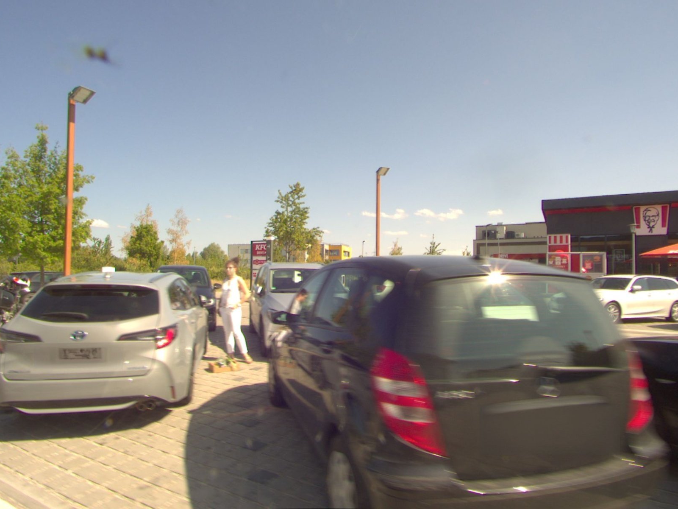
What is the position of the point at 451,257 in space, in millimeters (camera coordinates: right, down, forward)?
(745, 20, 2789)

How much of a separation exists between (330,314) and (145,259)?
30075 mm

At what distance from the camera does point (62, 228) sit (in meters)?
11.0

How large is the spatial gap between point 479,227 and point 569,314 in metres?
72.1

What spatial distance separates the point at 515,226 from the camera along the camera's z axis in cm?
6830

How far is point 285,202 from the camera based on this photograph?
75.6ft

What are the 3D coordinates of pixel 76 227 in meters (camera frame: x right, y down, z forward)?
(-7.48, -0.73, 11.53)

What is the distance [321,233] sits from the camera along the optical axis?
2266 centimetres

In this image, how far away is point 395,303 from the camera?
7.01 feet

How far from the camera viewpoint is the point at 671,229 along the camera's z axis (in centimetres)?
2893

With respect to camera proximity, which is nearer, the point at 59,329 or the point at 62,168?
the point at 59,329

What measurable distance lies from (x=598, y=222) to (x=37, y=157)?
33.5 m

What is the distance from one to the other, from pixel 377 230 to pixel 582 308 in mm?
16783

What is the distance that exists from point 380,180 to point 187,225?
38.7 meters

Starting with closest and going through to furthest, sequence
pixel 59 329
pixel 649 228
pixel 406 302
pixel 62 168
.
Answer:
pixel 406 302
pixel 59 329
pixel 62 168
pixel 649 228

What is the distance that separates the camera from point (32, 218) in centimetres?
1087

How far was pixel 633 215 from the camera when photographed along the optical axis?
98.3 feet

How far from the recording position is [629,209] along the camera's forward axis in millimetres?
30042

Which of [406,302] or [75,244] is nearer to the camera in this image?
[406,302]

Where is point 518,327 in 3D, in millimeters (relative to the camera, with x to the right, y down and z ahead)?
(1326, 520, 3139)

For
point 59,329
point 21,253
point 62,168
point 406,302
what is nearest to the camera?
point 406,302

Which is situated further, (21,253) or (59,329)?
(21,253)

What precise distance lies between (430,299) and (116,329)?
295cm
